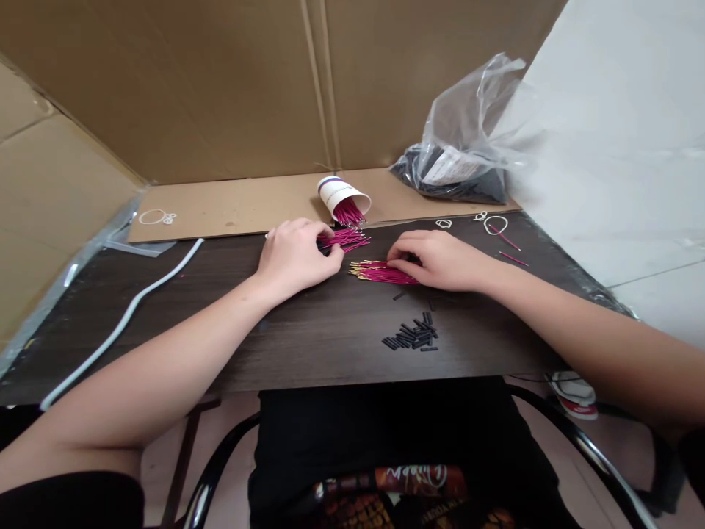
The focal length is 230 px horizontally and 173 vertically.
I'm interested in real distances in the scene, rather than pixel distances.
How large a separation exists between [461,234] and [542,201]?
0.451ft

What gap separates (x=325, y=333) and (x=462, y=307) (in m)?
0.189

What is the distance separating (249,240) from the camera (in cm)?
41.1

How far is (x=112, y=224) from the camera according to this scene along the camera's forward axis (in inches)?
17.58

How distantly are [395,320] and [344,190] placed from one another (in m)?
0.267

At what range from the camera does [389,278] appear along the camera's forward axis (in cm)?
34.6

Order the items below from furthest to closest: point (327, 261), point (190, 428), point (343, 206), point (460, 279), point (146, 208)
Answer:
point (190, 428)
point (146, 208)
point (343, 206)
point (327, 261)
point (460, 279)

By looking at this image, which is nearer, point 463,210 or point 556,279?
point 556,279

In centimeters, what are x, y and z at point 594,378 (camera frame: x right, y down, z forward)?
(25.2, 15.6, 23.9)

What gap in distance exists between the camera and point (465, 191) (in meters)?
0.401

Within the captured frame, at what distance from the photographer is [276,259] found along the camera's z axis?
0.281 m

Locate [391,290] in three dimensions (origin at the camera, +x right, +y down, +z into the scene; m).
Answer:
(0.056, 0.050, 0.337)

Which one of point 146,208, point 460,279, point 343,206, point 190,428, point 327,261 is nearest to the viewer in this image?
point 460,279

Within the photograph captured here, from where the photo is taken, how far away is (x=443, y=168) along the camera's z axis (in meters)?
0.357

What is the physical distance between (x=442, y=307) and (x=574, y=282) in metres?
0.209

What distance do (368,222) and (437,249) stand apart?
0.579ft

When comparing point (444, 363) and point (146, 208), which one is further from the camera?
point (146, 208)

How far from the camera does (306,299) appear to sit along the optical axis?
0.336m

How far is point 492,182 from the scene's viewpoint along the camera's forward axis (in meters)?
0.394

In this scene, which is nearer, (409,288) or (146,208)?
(409,288)

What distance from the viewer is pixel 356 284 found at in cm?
34.5

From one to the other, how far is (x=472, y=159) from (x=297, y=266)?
0.971ft

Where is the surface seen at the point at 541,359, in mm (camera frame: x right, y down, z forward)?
(227, 151, 277)
